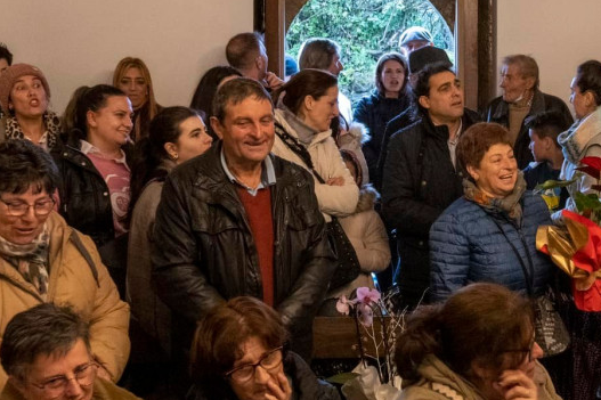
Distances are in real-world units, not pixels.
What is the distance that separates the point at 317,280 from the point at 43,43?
3.56 meters

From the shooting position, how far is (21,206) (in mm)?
3133

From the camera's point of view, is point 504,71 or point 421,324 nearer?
point 421,324

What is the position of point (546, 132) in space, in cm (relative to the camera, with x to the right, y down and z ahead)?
(117, -32, 499)

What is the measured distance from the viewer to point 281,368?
2.55m

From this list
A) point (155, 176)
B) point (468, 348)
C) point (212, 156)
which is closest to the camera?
point (468, 348)

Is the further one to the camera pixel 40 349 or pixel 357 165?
pixel 357 165

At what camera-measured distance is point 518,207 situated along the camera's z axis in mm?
3619

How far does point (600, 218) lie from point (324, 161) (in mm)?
1199

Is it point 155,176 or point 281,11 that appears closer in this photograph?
point 155,176

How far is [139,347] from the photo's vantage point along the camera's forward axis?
14.3 feet

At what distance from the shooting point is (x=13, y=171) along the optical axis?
311 centimetres

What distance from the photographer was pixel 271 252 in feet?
11.9

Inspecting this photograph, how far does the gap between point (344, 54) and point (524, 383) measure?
15.7 feet

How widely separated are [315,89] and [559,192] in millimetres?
1106

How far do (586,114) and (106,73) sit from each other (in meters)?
2.91

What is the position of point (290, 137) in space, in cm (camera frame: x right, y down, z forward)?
(-4, -25, 426)

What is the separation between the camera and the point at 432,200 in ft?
15.3

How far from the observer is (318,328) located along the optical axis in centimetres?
407

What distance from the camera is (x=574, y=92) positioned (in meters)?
5.41

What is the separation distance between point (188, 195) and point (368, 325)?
79 centimetres

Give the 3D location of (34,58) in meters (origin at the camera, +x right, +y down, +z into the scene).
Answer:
(-1.57, -0.85, 6.60)

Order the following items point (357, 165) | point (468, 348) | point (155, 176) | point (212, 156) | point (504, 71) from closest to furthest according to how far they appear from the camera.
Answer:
point (468, 348) → point (212, 156) → point (155, 176) → point (357, 165) → point (504, 71)
